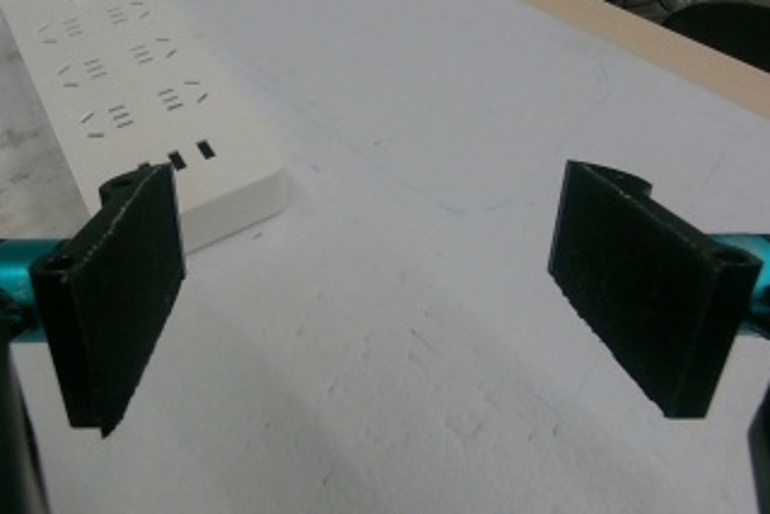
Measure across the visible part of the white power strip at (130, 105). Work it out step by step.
Actual size: about 8.4 cm
Edge pixels: (58, 137), (215, 68)
Apparent size = sqrt((215 - 58)^2 + (137 - 68)^2) = 171 px
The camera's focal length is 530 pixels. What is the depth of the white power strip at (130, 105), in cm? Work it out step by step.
Depth = focal length * actual size / apparent size = 530 * 8.4 / 171 = 26.0 cm
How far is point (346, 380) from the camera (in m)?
0.21
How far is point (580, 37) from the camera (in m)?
0.35
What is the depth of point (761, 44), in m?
0.80
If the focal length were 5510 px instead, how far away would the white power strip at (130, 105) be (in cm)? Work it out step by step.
Depth = focal length * actual size / apparent size = 5510 * 8.4 / 171 = 270.7 cm
